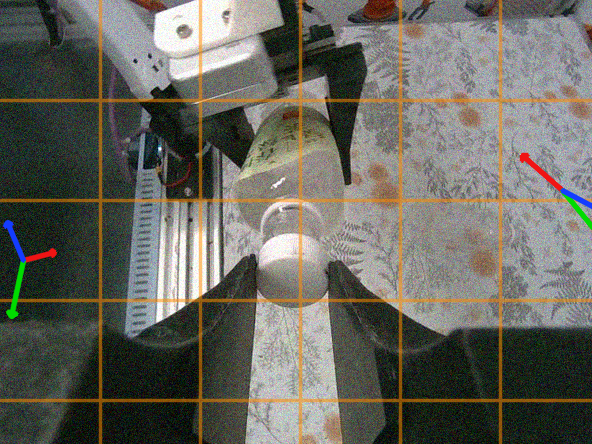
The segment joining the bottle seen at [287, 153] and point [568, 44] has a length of 79.7 cm.
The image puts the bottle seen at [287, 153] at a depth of 19.2 cm.
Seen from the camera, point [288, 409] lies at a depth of 45.6 cm.
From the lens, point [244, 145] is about 25.2 cm away.
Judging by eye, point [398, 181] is 58.1 cm from the camera.
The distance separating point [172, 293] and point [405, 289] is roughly 32.8 cm.
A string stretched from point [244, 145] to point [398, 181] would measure 38.4 cm.
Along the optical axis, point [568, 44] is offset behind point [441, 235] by 15.4 cm.
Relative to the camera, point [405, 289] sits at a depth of 51.6 cm.
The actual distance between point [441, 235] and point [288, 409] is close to 32.8 cm.
